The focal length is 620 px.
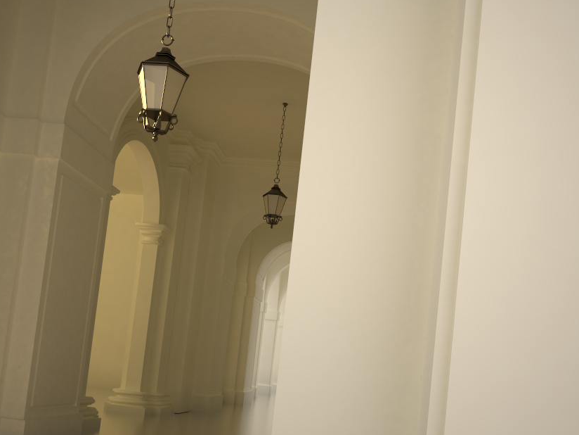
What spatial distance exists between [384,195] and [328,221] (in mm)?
239

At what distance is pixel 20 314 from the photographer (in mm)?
7293

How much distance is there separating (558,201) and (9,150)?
23.4ft

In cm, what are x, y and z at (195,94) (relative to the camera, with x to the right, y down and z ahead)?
(-188, -241, 1299)

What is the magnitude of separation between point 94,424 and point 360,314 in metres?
8.97

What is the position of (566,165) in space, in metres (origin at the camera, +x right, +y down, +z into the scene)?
(0.87, -0.16, 2.00)

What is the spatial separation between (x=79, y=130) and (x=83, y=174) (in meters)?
0.55

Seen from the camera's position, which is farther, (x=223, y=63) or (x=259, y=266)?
(x=259, y=266)

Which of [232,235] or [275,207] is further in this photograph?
[232,235]

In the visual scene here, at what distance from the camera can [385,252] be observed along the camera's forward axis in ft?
7.89

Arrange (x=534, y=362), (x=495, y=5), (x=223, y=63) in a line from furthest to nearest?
(x=223, y=63)
(x=495, y=5)
(x=534, y=362)

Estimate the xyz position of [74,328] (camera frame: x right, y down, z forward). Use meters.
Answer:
(-2.89, 1.48, 8.17)

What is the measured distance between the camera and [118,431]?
9926 millimetres

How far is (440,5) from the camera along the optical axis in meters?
2.63

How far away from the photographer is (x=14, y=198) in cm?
756

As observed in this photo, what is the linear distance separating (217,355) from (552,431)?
47.9 feet

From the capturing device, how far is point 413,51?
102 inches

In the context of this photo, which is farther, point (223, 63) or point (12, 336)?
point (223, 63)

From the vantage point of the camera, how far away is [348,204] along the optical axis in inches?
97.2

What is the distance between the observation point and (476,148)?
2.05 meters

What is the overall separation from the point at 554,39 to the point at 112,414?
12268mm

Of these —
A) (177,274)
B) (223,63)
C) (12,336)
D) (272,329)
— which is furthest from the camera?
(272,329)

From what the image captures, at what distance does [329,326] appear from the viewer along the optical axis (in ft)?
7.73
